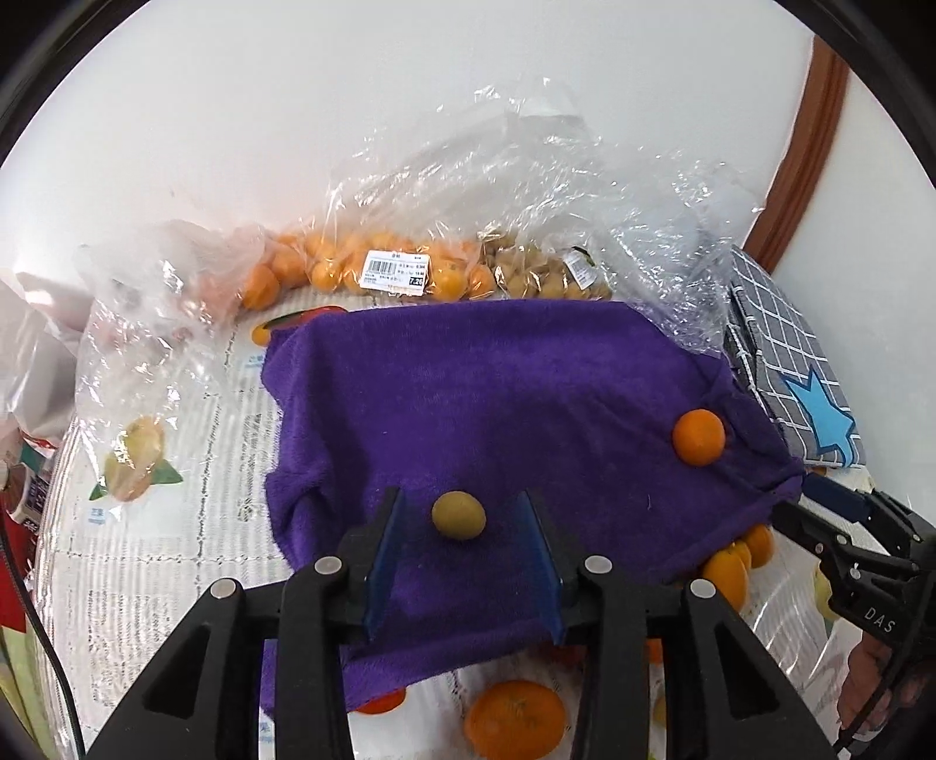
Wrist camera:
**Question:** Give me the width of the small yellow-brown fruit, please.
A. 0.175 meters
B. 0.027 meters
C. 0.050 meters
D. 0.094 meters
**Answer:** B

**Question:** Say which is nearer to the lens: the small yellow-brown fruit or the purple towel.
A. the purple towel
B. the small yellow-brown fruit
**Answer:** B

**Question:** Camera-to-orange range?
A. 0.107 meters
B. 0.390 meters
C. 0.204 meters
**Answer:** C

